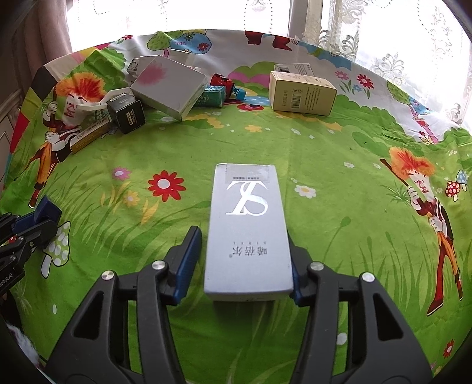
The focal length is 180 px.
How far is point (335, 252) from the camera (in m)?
0.116
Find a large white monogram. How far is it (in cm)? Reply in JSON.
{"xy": [239, 209], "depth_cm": 10.2}
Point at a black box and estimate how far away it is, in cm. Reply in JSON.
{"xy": [125, 108], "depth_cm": 19.4}
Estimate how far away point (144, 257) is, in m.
0.112
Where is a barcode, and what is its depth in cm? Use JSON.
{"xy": [295, 99], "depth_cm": 23.7}
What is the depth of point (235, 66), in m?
0.316
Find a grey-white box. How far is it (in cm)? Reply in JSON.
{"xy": [248, 265], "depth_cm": 8.0}
